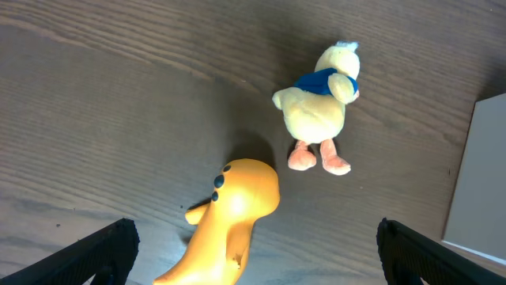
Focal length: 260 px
Scanning the photo bottom row first and moving up, which gets encountered later, the orange toy or the fuzzy cloth duck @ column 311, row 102? the fuzzy cloth duck
Would a rule saying the gripper must be to the left of the fuzzy cloth duck, in the camera's view, be satisfied? yes
If the photo is rotated 90 degrees clockwise, which ends up farther right: the fuzzy cloth duck or the orange toy? the fuzzy cloth duck
